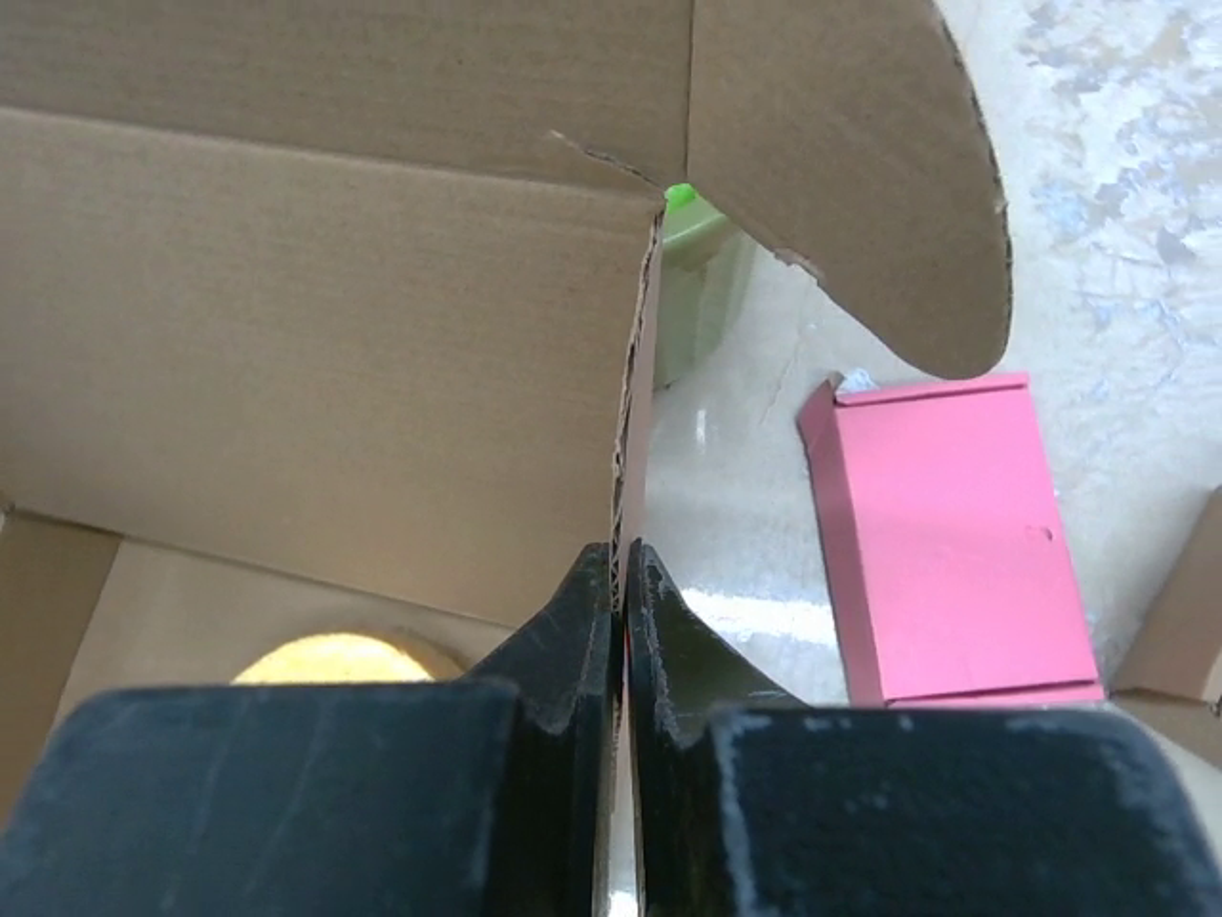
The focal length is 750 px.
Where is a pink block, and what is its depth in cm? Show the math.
Pixel: (957, 602)
Endpoints: (827, 566), (1060, 523)
Span in the image = sqrt((1060 - 827)^2 + (566 - 523)^2) = 237 px
Actual span ≈ 9.1 cm
Depth = focal length * actual span / span in the image = 750 * 9.1 / 237 = 28.8 cm
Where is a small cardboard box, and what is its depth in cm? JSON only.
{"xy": [1169, 679], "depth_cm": 26.1}
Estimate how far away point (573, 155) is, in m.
0.115
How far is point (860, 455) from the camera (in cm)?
30.4
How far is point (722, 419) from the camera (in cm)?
34.1
